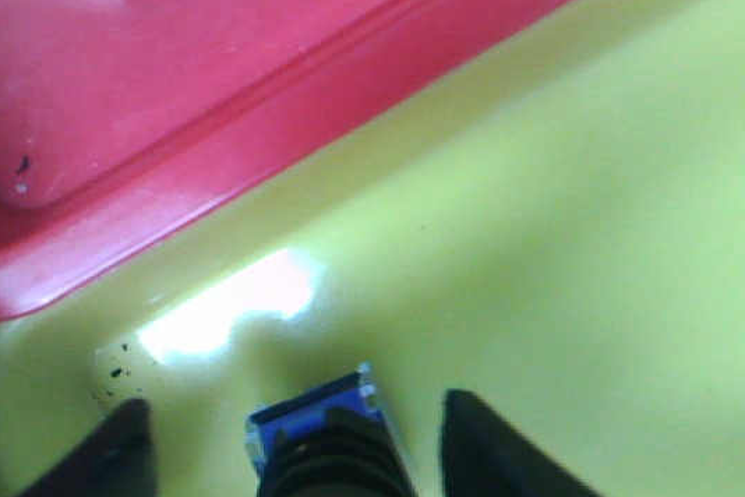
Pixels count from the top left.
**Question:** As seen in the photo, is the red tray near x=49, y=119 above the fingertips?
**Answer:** yes

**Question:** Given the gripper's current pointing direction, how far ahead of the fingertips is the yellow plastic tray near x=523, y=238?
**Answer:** 5.9 cm

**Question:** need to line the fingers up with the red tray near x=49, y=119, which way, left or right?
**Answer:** left

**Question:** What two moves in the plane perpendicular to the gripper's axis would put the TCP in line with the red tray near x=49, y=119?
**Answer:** left: 6.4 cm and up: 4.3 cm

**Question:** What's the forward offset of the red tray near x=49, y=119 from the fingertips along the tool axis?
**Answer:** 7.5 cm

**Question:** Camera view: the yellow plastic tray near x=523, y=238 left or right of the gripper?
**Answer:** right

